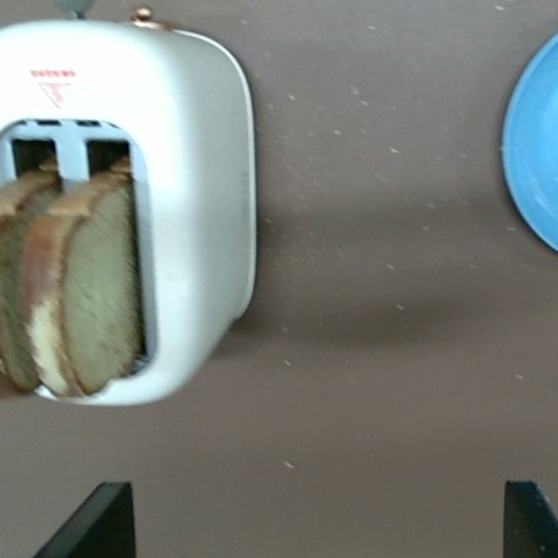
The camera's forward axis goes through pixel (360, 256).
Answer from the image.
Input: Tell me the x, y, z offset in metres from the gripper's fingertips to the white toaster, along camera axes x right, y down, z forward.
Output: (-0.080, -0.093, 0.194)
